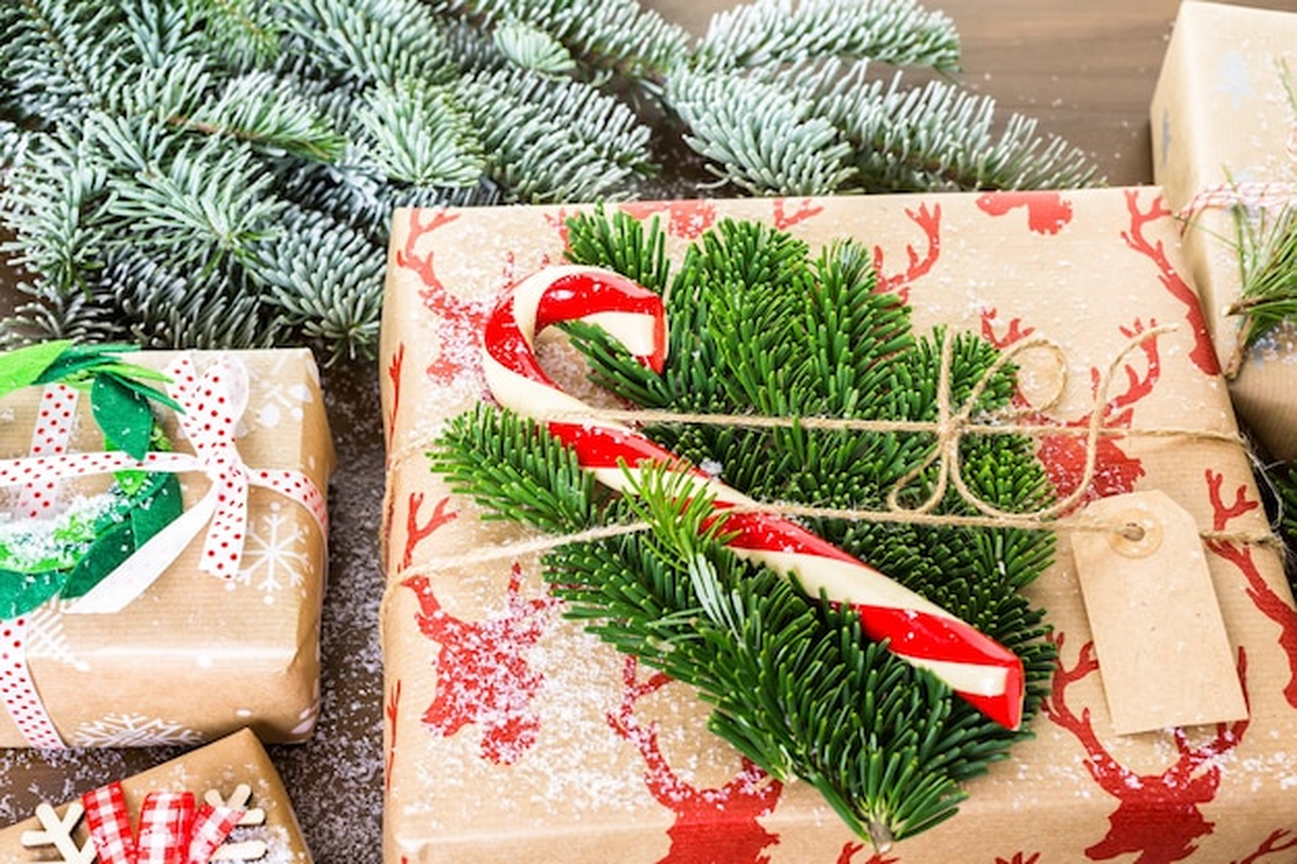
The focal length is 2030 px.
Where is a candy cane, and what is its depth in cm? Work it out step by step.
Pixel: (748, 527)
Edge pixels: (500, 303), (1018, 717)
Span in the image = √((1018 − 500)² + (717 − 303)²) = 663 px
Physical span ≈ 18.0 cm
Distance from the camera = focal length × physical span ÷ span in the image = 2030 × 18.0 ÷ 663 = 55.1 cm
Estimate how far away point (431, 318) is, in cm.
61.7
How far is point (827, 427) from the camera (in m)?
0.559
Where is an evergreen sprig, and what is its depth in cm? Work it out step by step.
Pixel: (755, 610)
Edge pixels: (593, 212), (960, 796)
Span in the image = √((960 − 593)² + (796 − 212)²) = 690 px
Physical span ≈ 18.9 cm
Distance from the camera = focal length × physical span ÷ span in the image = 2030 × 18.9 ÷ 690 = 55.6 cm
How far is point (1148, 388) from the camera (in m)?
0.606
